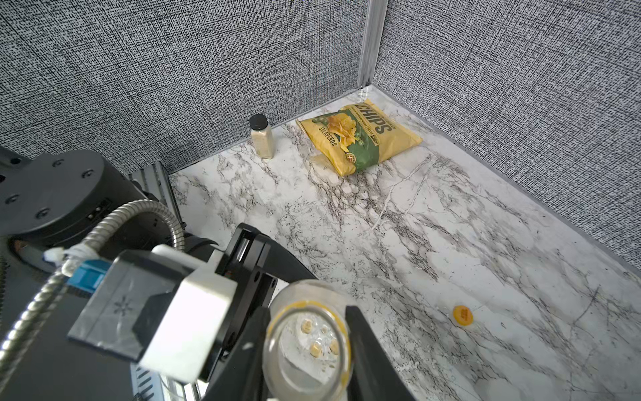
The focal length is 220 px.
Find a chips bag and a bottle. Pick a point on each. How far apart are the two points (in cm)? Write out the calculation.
Chips bag: pixel (355, 135), depth ≈ 54.2 cm
Bottle: pixel (261, 130), depth ≈ 54.3 cm
Offset in the image plane ≈ 22.6 cm
Depth offset = 54.3 − 54.2 = 0.1 cm
Straight-line distance = √(offset in the image plane² + depth offset²) = √(22.6² + 0.1²) = 22.6 cm
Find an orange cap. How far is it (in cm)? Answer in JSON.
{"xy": [461, 313], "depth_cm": 39.2}
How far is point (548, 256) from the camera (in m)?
0.45
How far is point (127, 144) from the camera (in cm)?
55.6
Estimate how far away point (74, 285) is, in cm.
9.4
